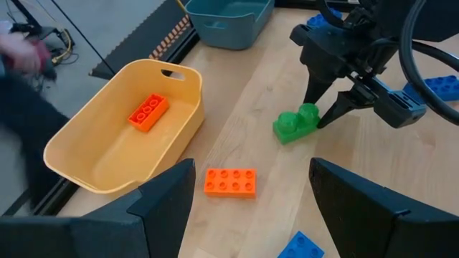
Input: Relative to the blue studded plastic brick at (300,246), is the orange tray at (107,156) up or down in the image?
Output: up
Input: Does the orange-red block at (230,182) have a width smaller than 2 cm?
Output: no
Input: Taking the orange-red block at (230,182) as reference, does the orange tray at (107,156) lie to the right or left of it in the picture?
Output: left
